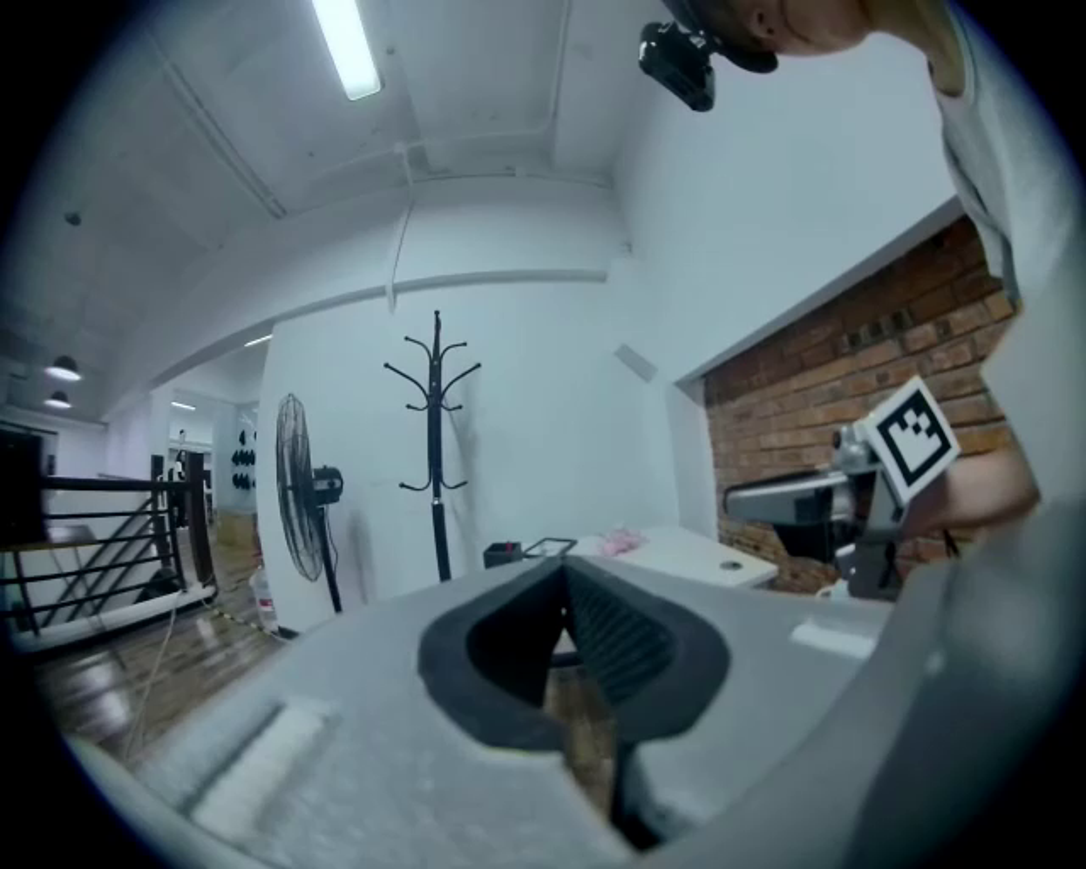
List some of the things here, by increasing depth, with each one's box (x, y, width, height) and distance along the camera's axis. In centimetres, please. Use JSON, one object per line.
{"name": "small black box", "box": [484, 541, 40, 28], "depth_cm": 61.3}
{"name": "pink cloth", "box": [601, 530, 46, 27], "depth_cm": 80.7}
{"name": "black coat rack", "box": [383, 311, 99, 271], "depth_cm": 96.8}

